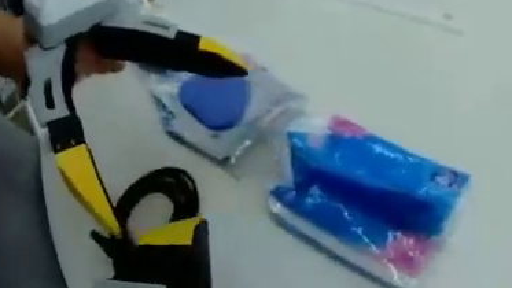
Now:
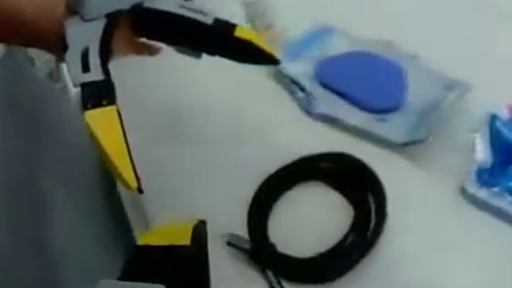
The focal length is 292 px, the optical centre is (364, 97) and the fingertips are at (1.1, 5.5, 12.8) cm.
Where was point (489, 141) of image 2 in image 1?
[290, 160]
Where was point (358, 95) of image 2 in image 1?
[205, 112]
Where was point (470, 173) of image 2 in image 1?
[269, 193]
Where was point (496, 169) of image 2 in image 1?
[298, 190]
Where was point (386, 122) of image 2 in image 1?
[217, 138]
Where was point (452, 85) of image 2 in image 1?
[284, 99]
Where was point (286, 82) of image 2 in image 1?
[160, 102]
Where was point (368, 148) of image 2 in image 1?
[202, 164]
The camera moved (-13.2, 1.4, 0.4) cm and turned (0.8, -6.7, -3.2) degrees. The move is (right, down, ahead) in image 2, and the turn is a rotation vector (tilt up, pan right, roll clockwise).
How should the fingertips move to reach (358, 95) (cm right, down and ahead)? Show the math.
Same point in image 1: (205, 112)
Lens distortion: too large to triangulate
Depth ≈ 29.3 cm
Right of the camera = (x − centre x) × depth / focal length = (358 − 364) × 29.3 / 292 = -0.6 cm
Down from the camera = (y − centre y) × depth / focal length = (95 − 97) × 29.3 / 292 = -0.2 cm
Offset = (right, down, depth) − fingertips = (-0.6, -0.2, 29.3) − (1.1, 5.5, 12.8) = (-1.7, -5.7, 16.5) cm
Between the fingers? no
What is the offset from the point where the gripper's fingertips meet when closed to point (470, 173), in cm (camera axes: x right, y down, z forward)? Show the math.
Same point in image 1: (269, 193)
Lens distortion: too large to triangulate
Depth ≈ 21.0 cm
Right of the camera ≈ 8.2 cm
Down from the camera ≈ 5.9 cm
Offset = (right, down, depth) − fingertips = (8.2, 5.9, 21.0) − (1.1, 5.5, 12.8) = (7.1, 0.4, 8.2) cm
Between the fingers? no
